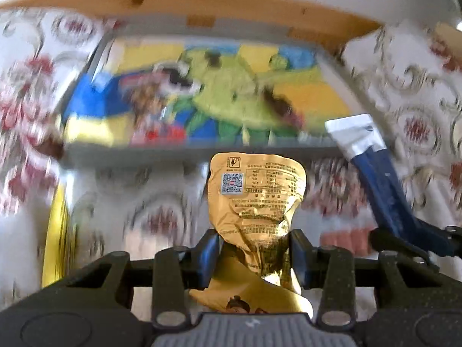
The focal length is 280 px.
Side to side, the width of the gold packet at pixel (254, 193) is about 1.8 inches.
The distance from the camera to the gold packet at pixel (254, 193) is 6.2 inches.
